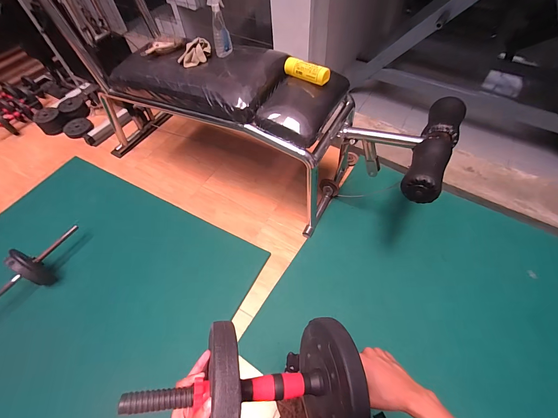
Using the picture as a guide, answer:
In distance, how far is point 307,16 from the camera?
1.625 m

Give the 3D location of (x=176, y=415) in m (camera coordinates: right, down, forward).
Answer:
(-0.128, 0.260, 0.340)

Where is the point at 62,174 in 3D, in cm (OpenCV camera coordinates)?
(-139.2, -22.0, 174.1)

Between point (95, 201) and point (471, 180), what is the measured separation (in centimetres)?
214.4

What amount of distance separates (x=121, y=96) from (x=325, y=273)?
55.76 inches

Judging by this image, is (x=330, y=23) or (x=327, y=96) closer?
(x=327, y=96)

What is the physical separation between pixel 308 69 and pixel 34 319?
1722mm

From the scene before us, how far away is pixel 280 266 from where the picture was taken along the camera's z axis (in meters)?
1.386

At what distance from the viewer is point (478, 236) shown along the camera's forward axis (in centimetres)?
155.0

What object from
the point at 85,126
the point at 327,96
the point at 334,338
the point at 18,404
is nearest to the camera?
the point at 334,338

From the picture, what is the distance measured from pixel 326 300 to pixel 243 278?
426mm

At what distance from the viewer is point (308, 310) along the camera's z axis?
128.5 cm

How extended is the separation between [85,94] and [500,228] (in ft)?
9.420

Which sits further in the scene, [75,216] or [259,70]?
[75,216]

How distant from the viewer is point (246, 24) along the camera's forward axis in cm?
237.9

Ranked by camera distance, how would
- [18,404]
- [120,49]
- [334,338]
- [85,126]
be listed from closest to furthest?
[334,338] < [18,404] < [120,49] < [85,126]

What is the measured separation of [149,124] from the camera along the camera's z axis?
197.8cm

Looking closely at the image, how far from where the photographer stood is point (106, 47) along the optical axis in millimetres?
1533

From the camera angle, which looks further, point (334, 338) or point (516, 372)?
point (516, 372)

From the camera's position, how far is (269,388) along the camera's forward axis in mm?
369

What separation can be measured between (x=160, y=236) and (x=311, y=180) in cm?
90.1

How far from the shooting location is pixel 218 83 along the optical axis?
3.803ft

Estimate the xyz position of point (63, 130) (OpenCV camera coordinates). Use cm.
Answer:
(-159.6, -58.4, 201.3)
